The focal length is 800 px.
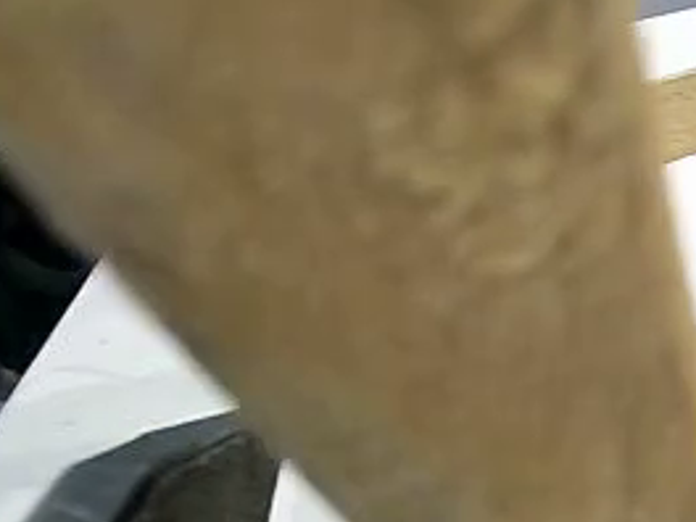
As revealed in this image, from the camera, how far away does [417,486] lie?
0.06 meters

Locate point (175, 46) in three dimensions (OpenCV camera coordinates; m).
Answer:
(-0.009, -0.012, 0.049)

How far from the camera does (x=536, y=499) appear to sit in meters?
0.06

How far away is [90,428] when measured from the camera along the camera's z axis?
40.9 cm

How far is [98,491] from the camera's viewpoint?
7.3cm

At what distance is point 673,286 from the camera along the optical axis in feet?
0.18

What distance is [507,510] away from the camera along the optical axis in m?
0.06

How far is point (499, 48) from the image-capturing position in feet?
0.16

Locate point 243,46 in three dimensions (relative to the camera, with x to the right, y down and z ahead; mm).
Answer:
(-5, -12, 49)

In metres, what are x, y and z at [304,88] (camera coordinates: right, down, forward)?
(-0.002, -0.010, 0.048)

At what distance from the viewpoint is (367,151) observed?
5.0 centimetres

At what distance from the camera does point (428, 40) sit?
4.8 cm
